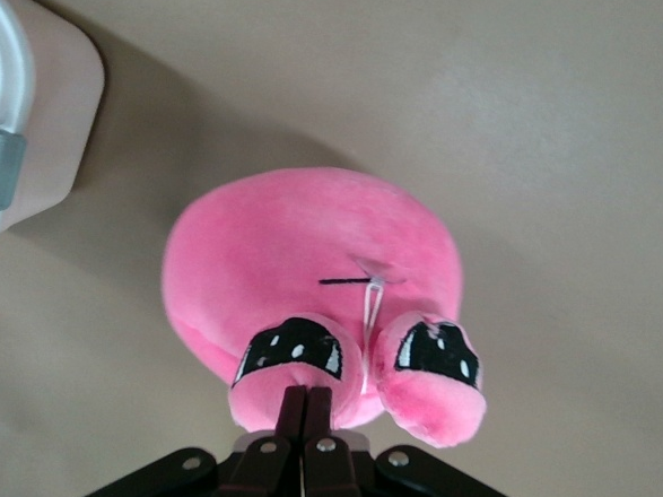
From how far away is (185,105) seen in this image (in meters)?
0.441

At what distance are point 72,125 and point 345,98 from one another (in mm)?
254

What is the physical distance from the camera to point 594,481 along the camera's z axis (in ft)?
1.731

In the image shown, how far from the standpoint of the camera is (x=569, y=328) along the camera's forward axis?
1.536 feet

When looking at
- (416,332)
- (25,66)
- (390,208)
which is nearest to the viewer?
(416,332)

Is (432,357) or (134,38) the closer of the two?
(432,357)

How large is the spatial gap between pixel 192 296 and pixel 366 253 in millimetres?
118

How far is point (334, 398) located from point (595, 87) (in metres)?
0.392

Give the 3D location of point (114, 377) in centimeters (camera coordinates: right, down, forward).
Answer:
(-27.9, 16.6, 56.1)

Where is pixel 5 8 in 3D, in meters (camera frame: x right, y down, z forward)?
(-0.219, -0.161, 0.296)

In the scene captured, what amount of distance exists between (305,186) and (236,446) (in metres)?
0.176

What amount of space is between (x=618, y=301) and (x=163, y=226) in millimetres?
496

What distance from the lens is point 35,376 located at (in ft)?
1.887

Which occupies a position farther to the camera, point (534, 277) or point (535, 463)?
point (535, 463)

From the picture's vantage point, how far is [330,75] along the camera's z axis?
1.366 ft

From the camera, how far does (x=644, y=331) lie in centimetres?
45.9

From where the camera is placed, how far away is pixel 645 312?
17.81 inches

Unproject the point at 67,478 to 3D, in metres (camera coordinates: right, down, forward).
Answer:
(-0.383, 0.333, 0.630)

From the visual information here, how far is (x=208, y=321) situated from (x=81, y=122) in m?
0.286

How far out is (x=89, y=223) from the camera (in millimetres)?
496

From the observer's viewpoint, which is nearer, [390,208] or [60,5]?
[390,208]

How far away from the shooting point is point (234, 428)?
565 millimetres

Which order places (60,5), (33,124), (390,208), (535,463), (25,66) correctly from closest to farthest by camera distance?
(390,208) < (25,66) < (33,124) < (60,5) < (535,463)
